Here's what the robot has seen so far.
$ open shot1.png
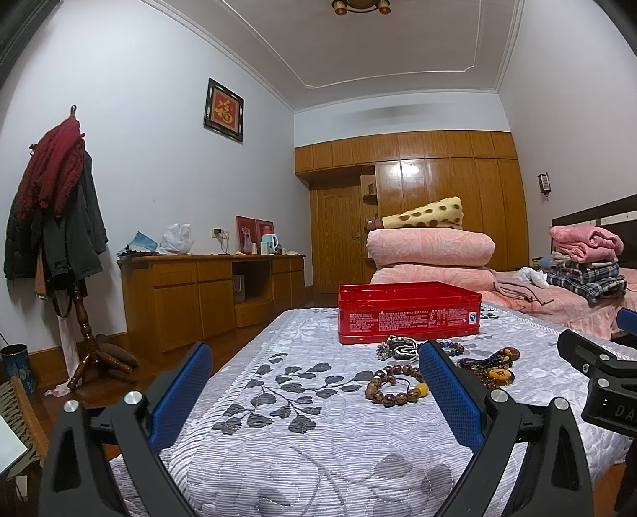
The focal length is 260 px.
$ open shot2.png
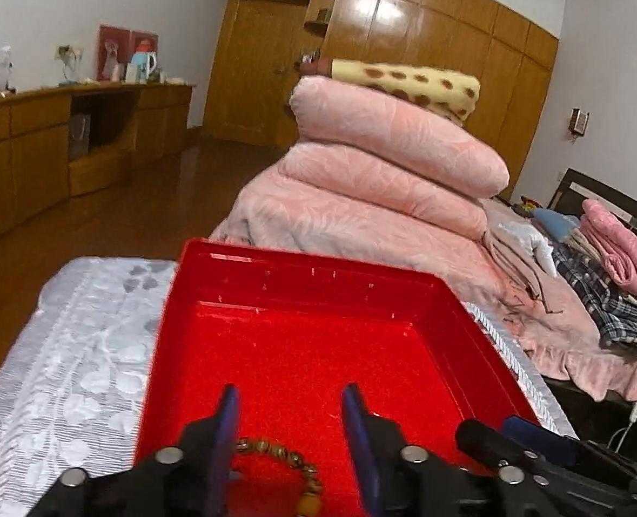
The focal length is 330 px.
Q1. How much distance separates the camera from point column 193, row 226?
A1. about 1.49 m

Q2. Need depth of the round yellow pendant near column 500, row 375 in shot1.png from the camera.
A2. about 0.20 m

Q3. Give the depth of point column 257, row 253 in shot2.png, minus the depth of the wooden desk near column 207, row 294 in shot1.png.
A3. -1.45 m

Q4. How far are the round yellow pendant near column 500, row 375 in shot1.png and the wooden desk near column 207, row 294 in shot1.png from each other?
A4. about 1.83 m

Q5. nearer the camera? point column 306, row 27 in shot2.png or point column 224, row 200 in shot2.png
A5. point column 224, row 200 in shot2.png

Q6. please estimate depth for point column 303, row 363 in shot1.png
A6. about 0.31 m

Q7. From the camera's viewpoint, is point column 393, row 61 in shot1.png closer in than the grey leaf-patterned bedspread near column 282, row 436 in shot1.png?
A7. no

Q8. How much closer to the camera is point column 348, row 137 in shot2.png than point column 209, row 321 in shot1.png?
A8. 0.87 m

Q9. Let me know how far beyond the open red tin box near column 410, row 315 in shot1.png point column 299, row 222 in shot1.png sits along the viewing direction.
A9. about 3.82 m

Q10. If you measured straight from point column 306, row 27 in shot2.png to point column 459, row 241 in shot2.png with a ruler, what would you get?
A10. about 3.16 m

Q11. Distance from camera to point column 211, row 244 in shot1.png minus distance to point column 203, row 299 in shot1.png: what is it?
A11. about 0.69 m

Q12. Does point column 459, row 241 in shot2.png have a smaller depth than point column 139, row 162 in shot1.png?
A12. yes

